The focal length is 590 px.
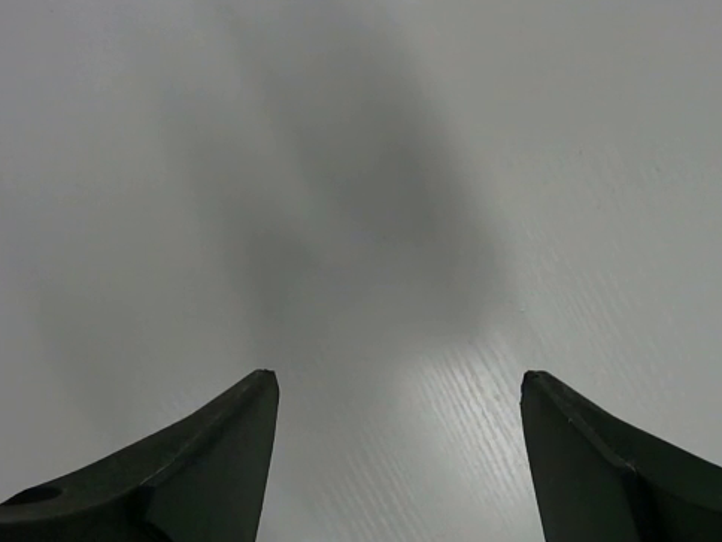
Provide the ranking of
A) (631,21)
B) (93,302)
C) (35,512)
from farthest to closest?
(93,302), (631,21), (35,512)

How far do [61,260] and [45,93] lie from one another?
0.250ft

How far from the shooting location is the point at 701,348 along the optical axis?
0.881ft

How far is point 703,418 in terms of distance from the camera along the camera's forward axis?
27.1cm

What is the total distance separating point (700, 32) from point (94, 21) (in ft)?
0.903

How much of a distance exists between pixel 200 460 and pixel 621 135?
244 millimetres

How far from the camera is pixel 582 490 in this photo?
0.311 ft

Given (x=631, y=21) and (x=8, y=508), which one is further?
(x=631, y=21)

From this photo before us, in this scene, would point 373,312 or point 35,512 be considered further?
point 373,312

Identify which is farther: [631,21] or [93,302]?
[93,302]

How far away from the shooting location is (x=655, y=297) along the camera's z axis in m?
0.269

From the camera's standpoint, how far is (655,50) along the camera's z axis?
262 mm

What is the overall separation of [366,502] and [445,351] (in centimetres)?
8.4

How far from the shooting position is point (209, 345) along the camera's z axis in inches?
11.17

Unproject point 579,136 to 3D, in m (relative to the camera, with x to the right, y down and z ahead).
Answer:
(0.101, -0.062, 0.266)

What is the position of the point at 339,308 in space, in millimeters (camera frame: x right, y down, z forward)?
(-10, 18, 279)

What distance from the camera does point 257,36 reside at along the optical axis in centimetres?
27.3

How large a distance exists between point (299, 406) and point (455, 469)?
0.082 metres

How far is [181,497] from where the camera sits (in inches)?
3.34

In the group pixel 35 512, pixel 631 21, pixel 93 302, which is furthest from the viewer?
pixel 93 302

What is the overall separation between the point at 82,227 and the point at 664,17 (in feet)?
0.935

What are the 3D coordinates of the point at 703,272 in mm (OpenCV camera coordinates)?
(163, 0, 266)

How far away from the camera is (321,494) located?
0.285 m
